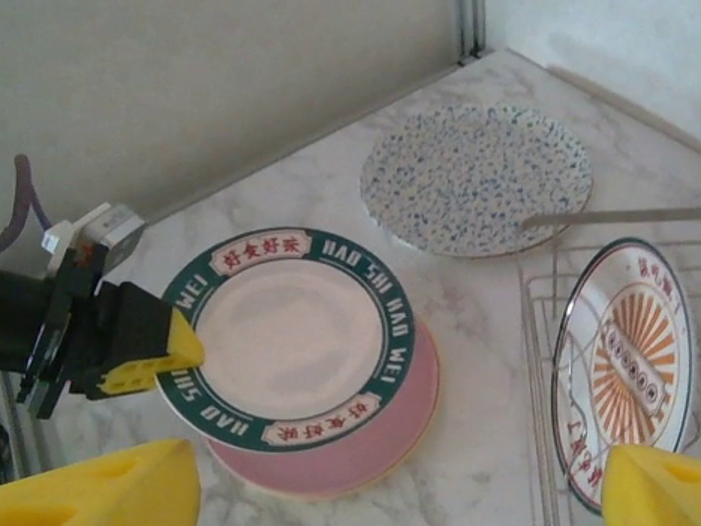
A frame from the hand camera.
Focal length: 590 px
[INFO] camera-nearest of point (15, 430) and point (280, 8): Point (15, 430)
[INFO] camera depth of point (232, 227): 27 inches
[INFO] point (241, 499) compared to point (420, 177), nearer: Point (241, 499)
